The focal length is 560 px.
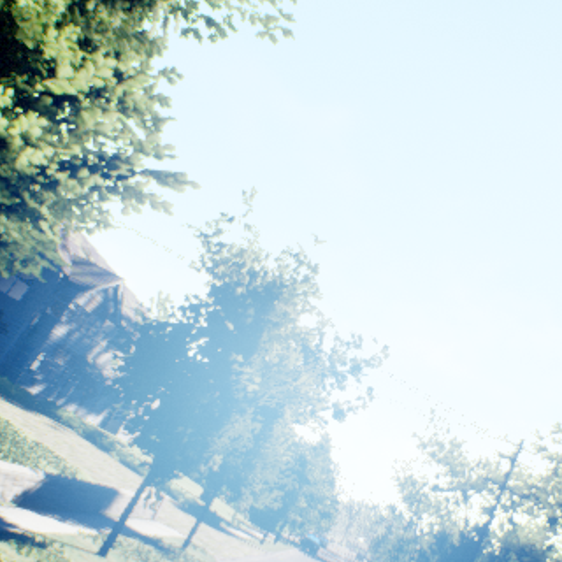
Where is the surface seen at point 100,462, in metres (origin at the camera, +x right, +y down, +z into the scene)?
(-8.28, 8.70, 26.54)

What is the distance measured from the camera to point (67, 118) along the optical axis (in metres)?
5.05

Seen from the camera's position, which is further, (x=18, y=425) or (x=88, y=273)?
(x=88, y=273)

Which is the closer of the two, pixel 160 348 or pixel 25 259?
pixel 25 259

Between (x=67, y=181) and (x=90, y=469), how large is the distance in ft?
67.3

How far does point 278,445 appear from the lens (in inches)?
664

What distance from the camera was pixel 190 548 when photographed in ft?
57.5

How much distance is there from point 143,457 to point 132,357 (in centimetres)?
3213

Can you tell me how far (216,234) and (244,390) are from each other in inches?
1156

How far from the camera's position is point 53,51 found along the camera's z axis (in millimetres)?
4495

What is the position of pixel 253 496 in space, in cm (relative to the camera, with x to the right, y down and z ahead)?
(-83, 684, 1706)

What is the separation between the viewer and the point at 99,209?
564 cm

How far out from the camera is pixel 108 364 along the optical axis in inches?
1700

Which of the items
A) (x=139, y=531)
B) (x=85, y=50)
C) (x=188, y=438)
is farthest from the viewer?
(x=139, y=531)

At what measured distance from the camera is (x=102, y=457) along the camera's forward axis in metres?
28.8

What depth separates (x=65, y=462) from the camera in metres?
21.8

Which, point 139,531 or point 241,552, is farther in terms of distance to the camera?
point 241,552

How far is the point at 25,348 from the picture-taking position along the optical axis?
1343 inches

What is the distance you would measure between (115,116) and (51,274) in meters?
32.7

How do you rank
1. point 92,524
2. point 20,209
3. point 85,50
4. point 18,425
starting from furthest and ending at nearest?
point 18,425
point 92,524
point 20,209
point 85,50

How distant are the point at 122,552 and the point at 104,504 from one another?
13.6 ft

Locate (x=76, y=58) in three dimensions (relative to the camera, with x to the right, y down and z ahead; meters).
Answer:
(-1.36, -1.46, 4.42)

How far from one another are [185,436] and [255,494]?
658 cm
